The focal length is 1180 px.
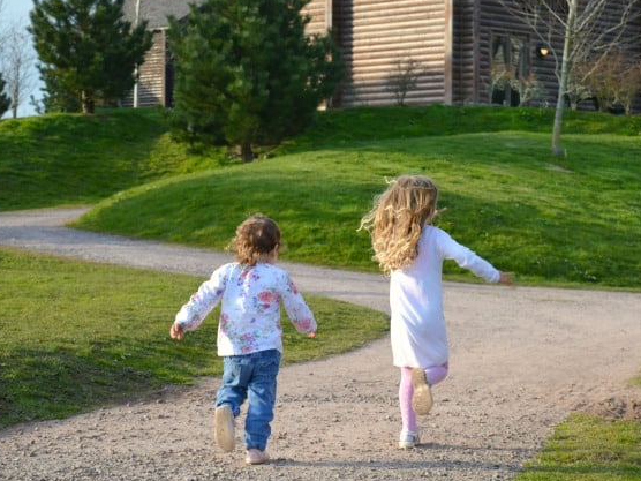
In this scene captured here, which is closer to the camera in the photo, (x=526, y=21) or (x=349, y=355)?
(x=349, y=355)

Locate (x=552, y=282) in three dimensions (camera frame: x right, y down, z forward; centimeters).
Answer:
(385, 69, 1939)

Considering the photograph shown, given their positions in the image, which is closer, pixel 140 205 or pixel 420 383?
pixel 420 383

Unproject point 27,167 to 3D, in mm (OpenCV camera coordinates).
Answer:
(-8648, -2142, 34882)

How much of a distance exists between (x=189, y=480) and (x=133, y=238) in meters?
17.4

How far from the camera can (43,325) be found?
461 inches

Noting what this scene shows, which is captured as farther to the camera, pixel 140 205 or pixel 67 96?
pixel 67 96

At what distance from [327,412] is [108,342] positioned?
3140 millimetres

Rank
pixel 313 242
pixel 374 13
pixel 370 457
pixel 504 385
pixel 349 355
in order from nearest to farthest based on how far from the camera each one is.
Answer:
pixel 370 457
pixel 504 385
pixel 349 355
pixel 313 242
pixel 374 13

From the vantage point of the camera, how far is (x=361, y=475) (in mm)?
6500

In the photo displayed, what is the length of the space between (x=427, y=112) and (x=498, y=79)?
9.68 ft

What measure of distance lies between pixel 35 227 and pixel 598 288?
12.3 meters

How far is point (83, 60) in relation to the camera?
38222 millimetres

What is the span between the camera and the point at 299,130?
33.7m

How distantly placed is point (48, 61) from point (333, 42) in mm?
9686

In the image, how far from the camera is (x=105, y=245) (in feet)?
72.1

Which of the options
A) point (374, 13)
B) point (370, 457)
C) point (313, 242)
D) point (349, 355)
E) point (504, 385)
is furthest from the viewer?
point (374, 13)

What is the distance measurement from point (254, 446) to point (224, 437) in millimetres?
186

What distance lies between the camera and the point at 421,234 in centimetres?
739

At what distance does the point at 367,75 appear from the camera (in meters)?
40.9

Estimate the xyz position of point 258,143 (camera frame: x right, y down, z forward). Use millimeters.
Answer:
(-1755, -2758, 33516)

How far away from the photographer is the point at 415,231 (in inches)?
289

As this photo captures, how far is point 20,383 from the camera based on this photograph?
9088 mm
